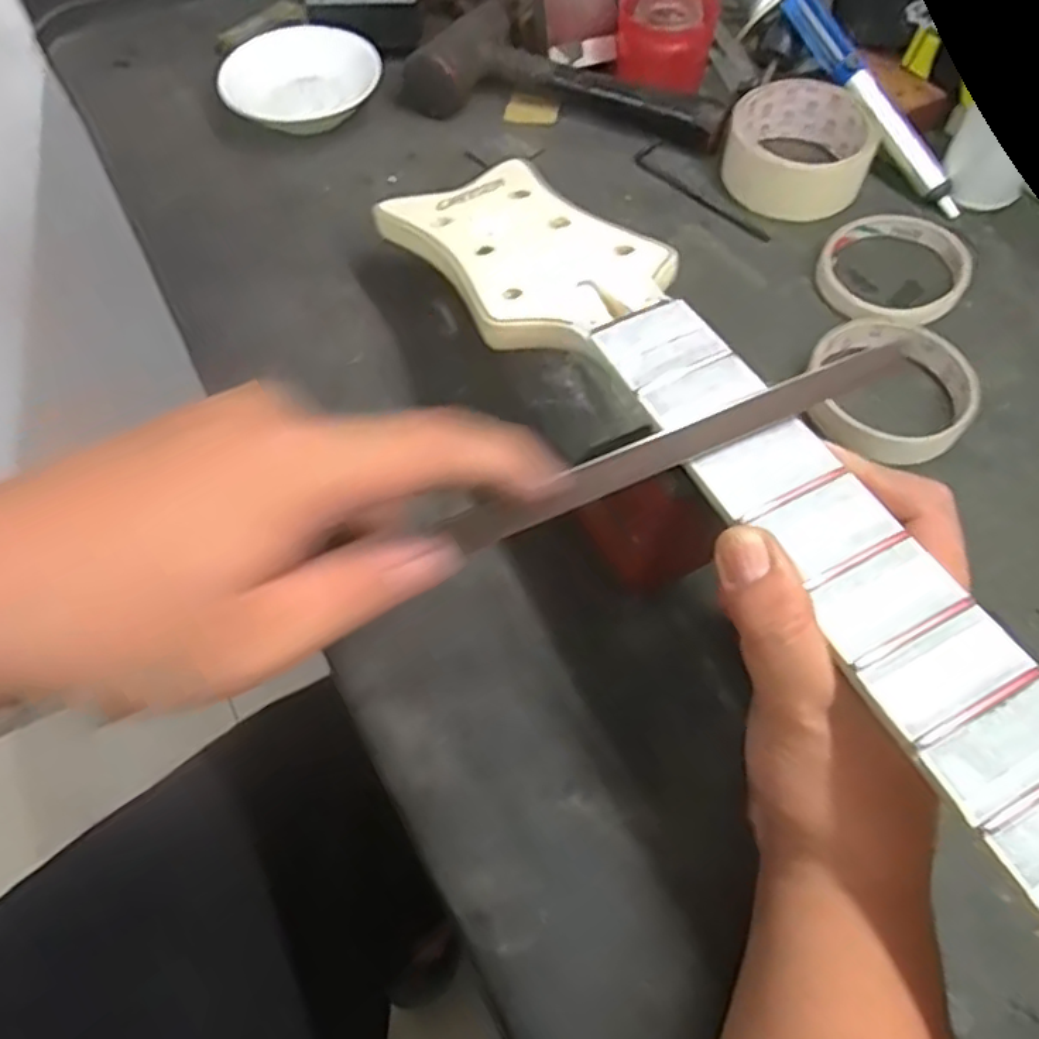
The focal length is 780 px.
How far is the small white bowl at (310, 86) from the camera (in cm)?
53.3
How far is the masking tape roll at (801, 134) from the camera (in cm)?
49.7
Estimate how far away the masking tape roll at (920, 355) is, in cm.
41.3
